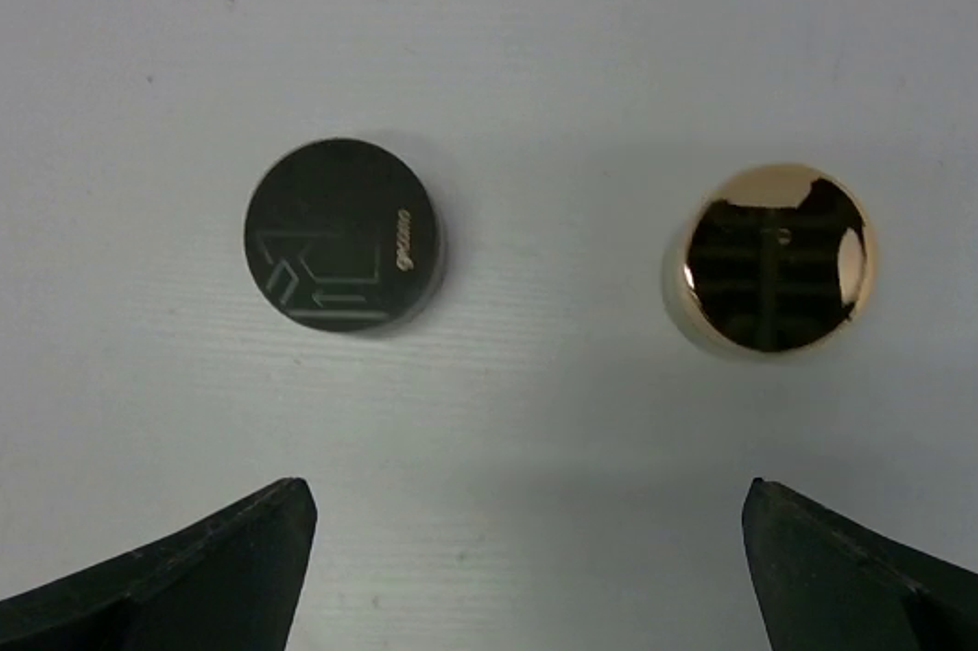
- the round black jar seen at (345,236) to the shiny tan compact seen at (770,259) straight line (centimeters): 13
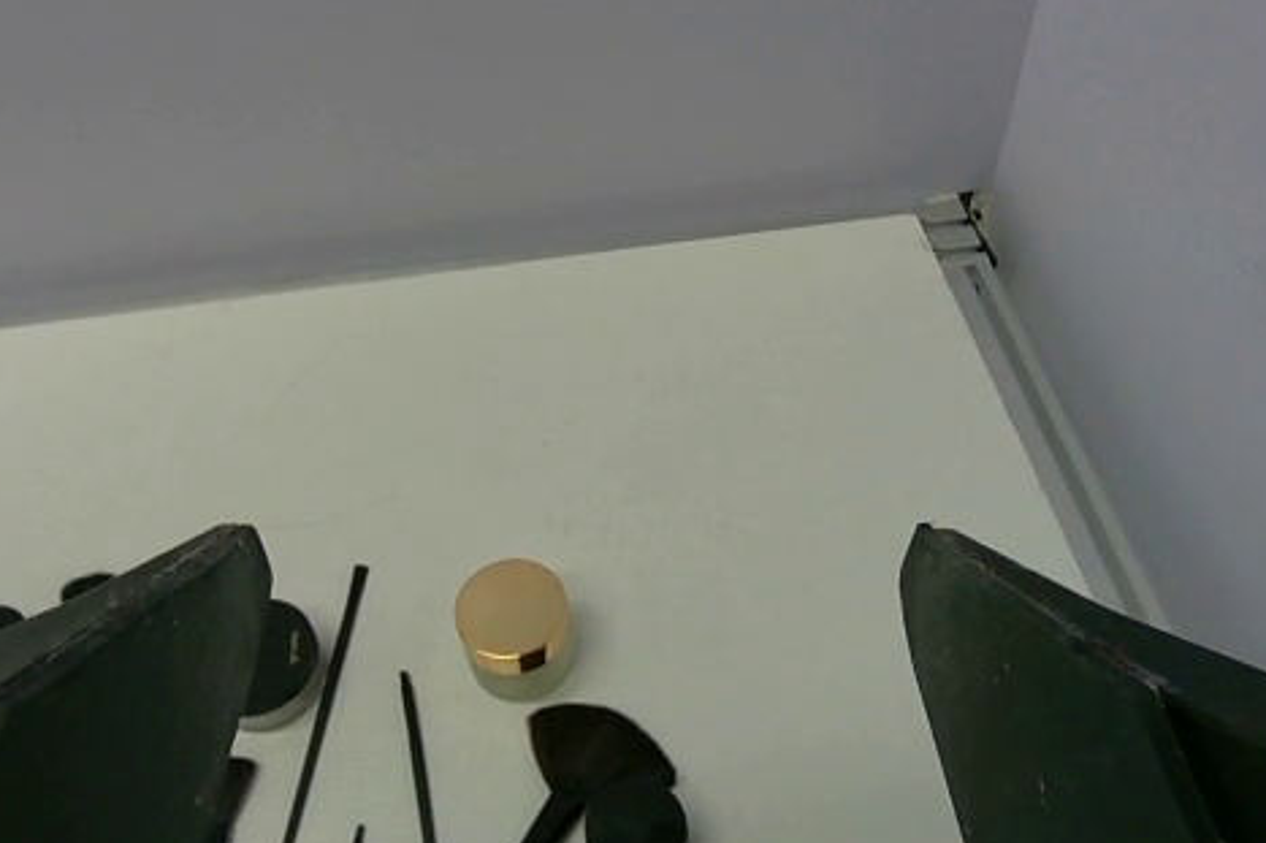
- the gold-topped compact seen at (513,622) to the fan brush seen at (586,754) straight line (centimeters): 7
